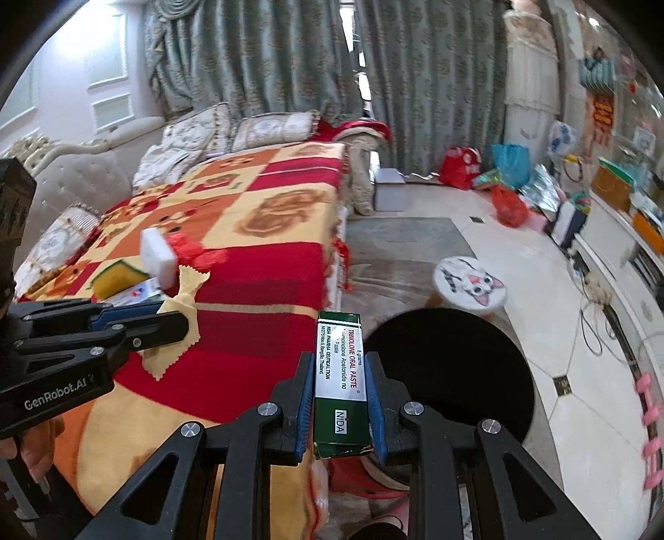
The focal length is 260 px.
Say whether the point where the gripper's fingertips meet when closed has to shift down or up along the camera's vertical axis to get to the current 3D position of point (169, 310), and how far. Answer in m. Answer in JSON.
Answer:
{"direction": "up", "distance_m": 0.027}

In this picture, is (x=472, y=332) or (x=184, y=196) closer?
(x=472, y=332)

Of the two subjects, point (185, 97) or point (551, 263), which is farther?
point (185, 97)

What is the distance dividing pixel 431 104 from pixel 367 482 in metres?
2.272

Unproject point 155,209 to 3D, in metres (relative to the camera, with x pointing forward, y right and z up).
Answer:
(0.631, -0.563, 0.272)

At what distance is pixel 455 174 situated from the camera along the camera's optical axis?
1717 millimetres

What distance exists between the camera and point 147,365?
13.0 centimetres

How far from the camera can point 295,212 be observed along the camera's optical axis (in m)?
0.458

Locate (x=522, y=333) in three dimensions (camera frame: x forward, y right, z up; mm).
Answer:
(772, 715, -145)

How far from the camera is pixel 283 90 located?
4.609ft

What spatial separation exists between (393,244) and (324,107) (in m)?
1.209

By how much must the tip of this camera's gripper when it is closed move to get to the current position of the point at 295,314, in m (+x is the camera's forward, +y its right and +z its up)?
(0.147, -0.043, 0.016)

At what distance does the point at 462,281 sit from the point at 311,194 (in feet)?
1.800

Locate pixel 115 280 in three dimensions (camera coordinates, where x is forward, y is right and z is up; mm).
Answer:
(241, -280, 20)

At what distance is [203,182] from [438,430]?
92.6cm

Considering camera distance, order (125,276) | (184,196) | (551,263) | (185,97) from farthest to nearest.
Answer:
(185,97), (551,263), (184,196), (125,276)

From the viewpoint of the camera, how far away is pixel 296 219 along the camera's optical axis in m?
0.434

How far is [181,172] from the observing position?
135.4 centimetres

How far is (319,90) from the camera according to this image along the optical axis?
1425mm

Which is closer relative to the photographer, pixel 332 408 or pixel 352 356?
pixel 332 408

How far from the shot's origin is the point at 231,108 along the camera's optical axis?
150.8 cm

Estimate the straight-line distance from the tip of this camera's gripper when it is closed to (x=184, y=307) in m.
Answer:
0.097

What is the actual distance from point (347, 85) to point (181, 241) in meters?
1.817

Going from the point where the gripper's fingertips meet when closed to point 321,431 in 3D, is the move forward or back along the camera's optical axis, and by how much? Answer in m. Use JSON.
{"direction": "back", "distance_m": 0.040}

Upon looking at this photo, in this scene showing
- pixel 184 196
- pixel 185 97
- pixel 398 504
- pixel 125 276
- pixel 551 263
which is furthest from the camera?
pixel 185 97

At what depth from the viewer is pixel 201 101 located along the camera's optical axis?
146.5 centimetres

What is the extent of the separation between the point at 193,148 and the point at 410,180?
67.99 inches
